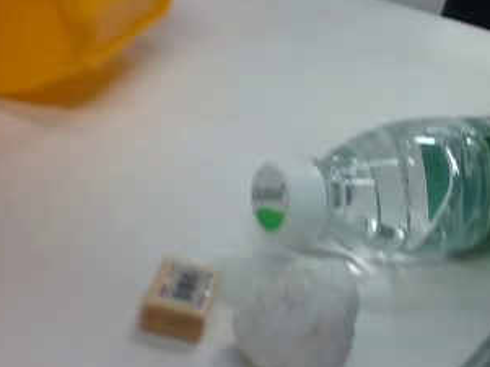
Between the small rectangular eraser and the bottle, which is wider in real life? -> The bottle.
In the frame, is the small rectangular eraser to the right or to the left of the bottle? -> Left.
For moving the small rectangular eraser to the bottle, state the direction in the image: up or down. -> Up.
